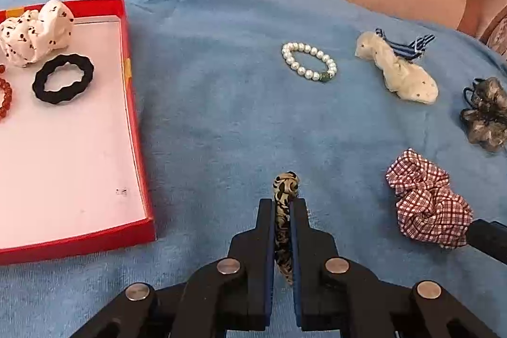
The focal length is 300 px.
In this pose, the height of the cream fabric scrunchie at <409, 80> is 0.037 m.
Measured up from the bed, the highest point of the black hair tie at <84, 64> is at 0.017 m.
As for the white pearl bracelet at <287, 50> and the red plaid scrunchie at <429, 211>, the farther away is the white pearl bracelet.
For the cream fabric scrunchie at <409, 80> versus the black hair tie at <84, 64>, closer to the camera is the black hair tie.
